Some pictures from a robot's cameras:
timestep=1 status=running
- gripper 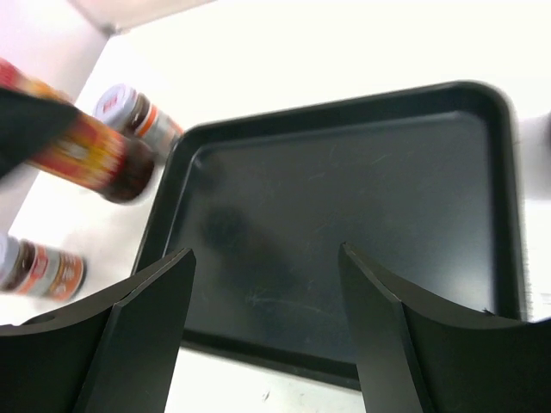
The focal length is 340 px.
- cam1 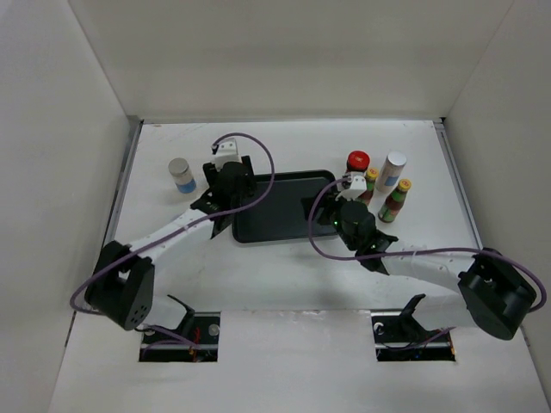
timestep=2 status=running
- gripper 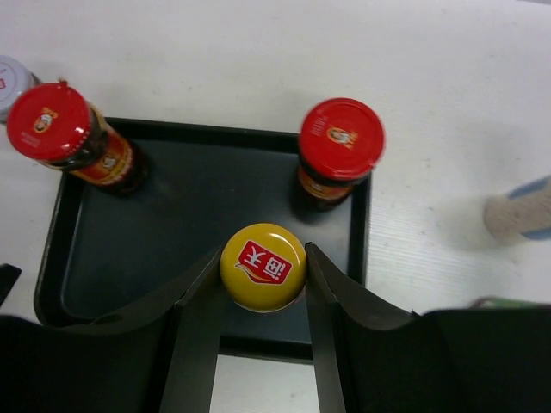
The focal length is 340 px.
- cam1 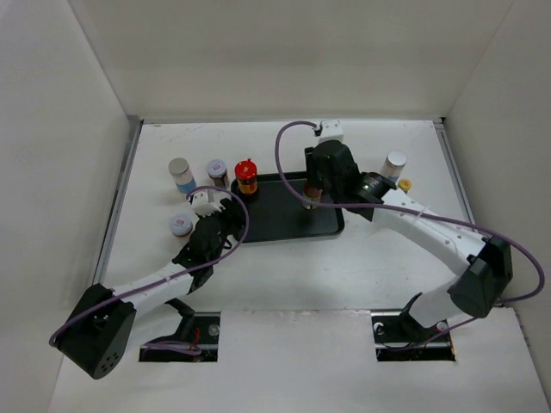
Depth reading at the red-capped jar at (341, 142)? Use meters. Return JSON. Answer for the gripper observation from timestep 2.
{"result_m": 0.259}
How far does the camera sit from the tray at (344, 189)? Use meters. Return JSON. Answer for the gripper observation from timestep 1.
{"result_m": 0.308}
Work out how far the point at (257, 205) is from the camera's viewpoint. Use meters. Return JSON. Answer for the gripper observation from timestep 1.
{"result_m": 0.346}
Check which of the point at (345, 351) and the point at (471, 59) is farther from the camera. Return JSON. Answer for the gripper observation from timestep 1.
{"result": "point at (471, 59)"}
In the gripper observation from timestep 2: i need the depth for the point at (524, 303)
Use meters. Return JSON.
{"result_m": 0.353}
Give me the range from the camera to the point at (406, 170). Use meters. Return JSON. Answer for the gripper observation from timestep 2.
{"result_m": 0.393}
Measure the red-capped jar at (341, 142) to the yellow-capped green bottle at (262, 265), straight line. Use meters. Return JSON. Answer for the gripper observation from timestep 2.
{"result_m": 0.163}
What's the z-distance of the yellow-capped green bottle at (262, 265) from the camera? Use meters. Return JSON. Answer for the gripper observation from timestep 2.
{"result_m": 0.122}
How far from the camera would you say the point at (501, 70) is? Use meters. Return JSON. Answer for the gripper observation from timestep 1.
{"result_m": 0.285}
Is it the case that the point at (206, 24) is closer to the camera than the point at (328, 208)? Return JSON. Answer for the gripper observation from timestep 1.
{"result": false}
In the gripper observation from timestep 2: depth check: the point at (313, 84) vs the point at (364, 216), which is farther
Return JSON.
{"result": "point at (313, 84)"}
